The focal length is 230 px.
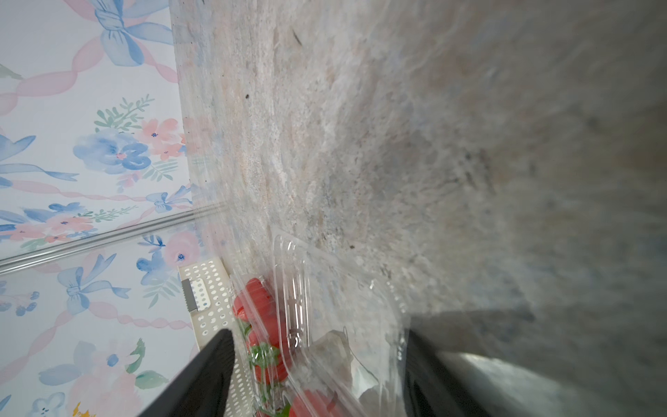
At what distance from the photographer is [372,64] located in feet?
0.259

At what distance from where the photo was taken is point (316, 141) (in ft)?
0.383

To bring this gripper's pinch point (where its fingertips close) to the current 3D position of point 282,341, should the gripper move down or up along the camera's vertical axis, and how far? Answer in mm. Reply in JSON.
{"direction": "down", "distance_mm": 63}

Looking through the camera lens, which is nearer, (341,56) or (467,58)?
(467,58)

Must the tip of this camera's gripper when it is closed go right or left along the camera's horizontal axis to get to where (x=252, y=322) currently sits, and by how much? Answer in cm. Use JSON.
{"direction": "left", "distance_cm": 6.0}

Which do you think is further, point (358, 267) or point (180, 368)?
point (180, 368)

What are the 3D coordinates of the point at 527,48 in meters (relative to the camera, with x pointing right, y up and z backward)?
(0.043, 0.030, -0.048)

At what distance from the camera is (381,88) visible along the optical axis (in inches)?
3.08

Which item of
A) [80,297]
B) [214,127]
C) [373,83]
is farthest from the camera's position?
[80,297]

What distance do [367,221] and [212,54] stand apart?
0.726ft

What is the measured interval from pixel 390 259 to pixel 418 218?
0.023 meters

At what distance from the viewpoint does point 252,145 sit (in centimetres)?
19.2

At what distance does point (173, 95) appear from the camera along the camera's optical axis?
1.612 ft

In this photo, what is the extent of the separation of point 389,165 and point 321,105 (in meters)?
0.044

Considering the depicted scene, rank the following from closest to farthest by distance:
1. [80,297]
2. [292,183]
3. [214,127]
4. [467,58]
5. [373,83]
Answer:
[467,58]
[373,83]
[292,183]
[214,127]
[80,297]

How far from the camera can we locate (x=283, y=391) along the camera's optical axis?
8.43 inches

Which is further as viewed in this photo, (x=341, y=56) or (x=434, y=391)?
(x=341, y=56)

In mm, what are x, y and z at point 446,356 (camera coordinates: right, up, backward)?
(46, -49, -83)

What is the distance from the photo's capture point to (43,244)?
2.326ft

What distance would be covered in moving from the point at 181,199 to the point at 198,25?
2.372 ft

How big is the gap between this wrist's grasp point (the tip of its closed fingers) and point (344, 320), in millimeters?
45

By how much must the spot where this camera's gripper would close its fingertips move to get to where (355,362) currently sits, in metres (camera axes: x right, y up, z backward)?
(0.021, -0.034, -0.043)

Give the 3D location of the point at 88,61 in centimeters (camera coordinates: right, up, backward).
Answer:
(-37.6, 22.4, -38.1)

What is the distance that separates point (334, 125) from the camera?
0.337 ft

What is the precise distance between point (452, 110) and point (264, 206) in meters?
0.164

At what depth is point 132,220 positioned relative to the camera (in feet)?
2.654

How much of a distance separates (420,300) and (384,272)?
18 millimetres
